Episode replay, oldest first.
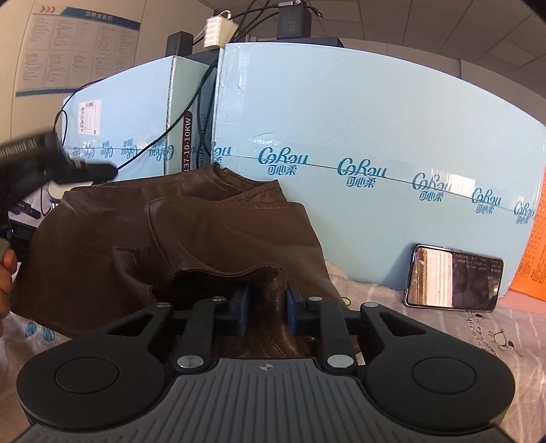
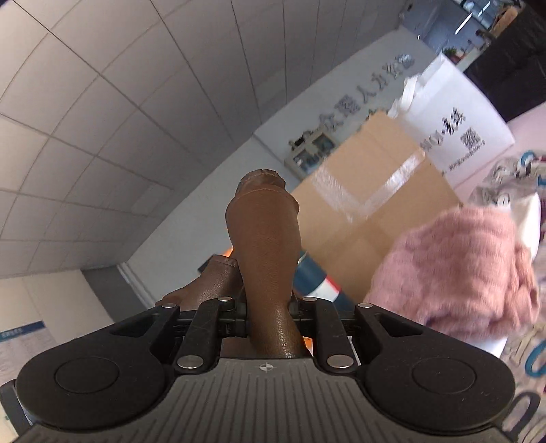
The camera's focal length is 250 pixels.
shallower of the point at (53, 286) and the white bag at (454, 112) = the white bag at (454, 112)
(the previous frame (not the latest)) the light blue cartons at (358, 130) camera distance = 23.5 cm
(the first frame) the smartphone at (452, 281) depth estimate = 24.2 cm
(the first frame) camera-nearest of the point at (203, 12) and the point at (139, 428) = the point at (139, 428)
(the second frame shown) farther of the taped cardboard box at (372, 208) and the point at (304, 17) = the point at (304, 17)
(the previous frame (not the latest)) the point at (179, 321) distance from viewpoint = 7.9 cm
